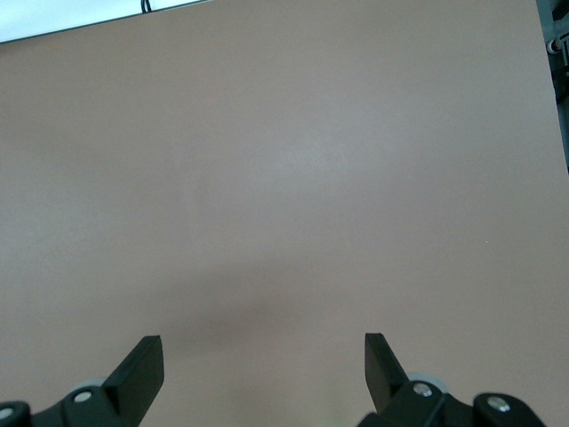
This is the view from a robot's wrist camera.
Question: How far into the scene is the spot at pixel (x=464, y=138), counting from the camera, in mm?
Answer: Somewhere near 674 mm.

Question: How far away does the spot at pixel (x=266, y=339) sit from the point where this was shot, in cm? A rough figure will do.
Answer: I'd estimate 69 cm.

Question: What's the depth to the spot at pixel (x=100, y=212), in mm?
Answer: It's roughly 674 mm from the lens.

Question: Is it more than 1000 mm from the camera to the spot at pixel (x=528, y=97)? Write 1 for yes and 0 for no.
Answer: 0

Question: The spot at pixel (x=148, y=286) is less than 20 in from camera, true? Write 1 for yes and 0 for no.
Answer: 0

